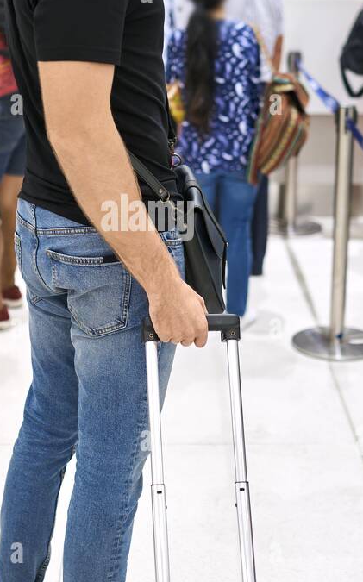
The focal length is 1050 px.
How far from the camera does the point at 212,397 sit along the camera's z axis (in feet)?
12.1

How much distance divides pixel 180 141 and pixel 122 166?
2.31 m

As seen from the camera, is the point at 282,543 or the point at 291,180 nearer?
the point at 282,543

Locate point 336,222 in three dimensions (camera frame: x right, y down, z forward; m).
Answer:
(0.58, -0.26, 3.94)

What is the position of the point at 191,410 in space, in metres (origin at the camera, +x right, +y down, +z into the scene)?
(0.03, 0.41, 3.57)

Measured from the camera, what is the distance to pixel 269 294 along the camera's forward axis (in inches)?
188

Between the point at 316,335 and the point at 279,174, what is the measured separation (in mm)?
2294

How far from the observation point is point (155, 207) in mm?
1799

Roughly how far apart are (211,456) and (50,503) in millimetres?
1193

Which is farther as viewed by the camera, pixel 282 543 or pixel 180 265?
pixel 282 543

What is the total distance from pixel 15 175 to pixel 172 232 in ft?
8.22

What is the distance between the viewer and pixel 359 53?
16.9ft

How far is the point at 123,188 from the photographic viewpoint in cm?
162

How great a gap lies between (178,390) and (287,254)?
1837 mm

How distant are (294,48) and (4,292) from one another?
2569mm

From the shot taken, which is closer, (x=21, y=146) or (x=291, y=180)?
(x=21, y=146)

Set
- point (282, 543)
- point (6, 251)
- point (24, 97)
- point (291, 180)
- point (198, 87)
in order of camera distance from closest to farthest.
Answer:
point (24, 97) → point (282, 543) → point (198, 87) → point (6, 251) → point (291, 180)

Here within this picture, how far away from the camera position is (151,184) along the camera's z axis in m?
1.75

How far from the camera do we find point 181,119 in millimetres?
3824

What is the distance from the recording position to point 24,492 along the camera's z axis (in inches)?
82.6

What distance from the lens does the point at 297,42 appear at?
6.11 meters

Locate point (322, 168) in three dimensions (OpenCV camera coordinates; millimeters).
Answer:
(849, -736, 6299)

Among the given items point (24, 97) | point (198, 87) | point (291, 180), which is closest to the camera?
point (24, 97)
